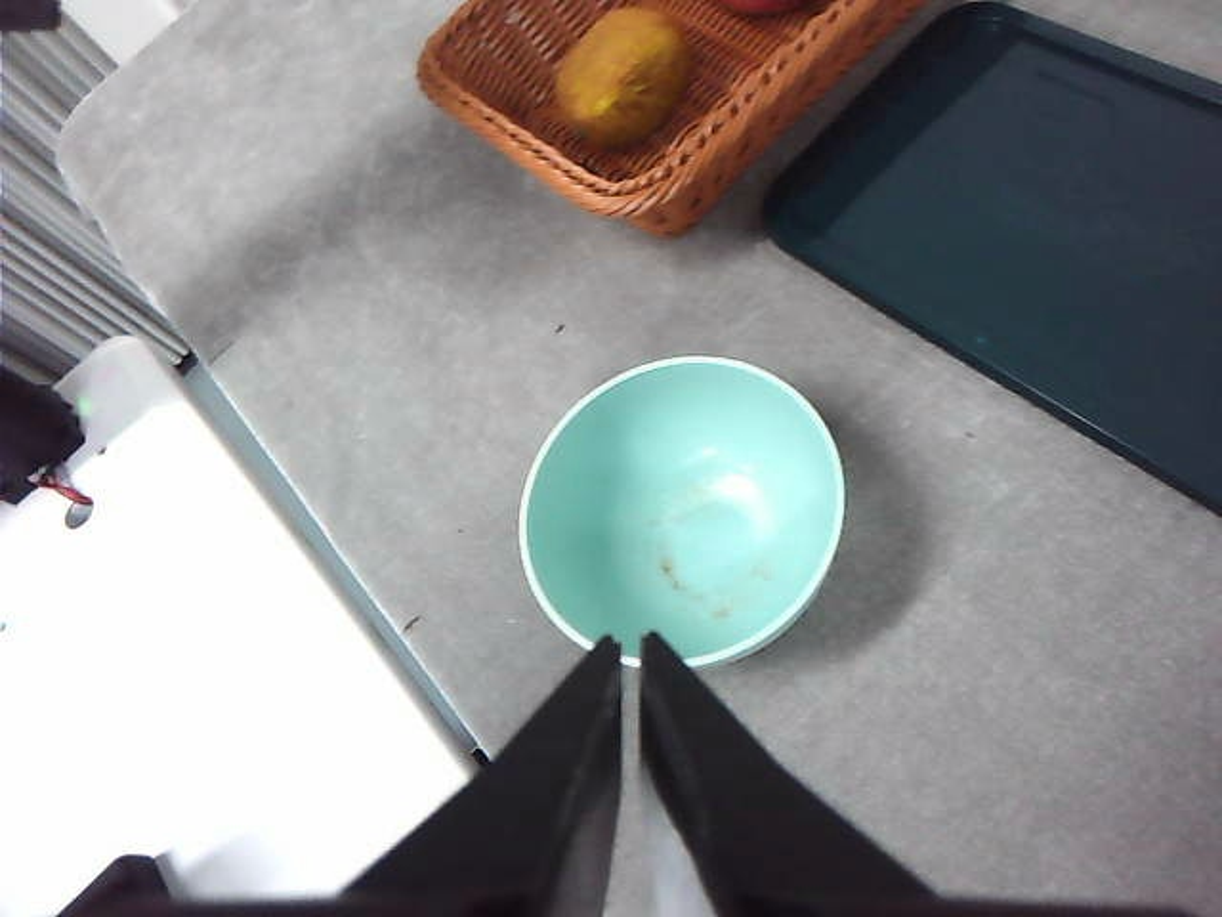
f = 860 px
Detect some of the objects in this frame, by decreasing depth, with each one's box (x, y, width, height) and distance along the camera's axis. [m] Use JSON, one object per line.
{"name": "brown wicker basket", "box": [418, 0, 506, 235], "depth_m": 0.468}
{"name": "yellow-brown fruit", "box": [556, 8, 135, 139], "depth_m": 0.417}
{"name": "black tray", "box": [766, 2, 456, 510], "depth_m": 0.369}
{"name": "mint green bowl", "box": [519, 357, 325, 310], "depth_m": 0.361}

